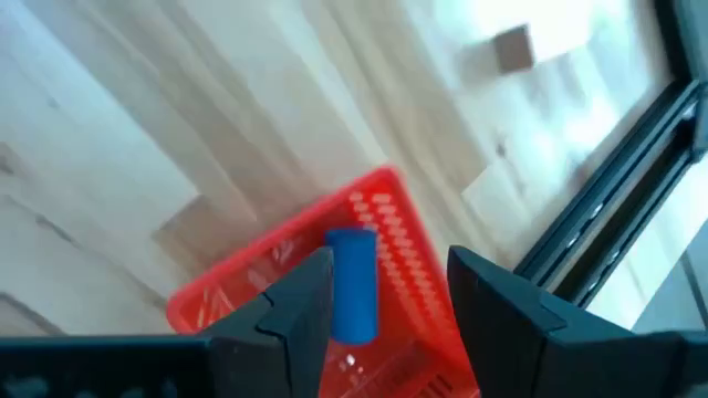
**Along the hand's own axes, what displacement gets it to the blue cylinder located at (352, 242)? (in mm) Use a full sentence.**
The gripper should go 16 mm to the left, 34 mm down and 78 mm forward.

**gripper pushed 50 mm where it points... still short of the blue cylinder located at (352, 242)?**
Yes.

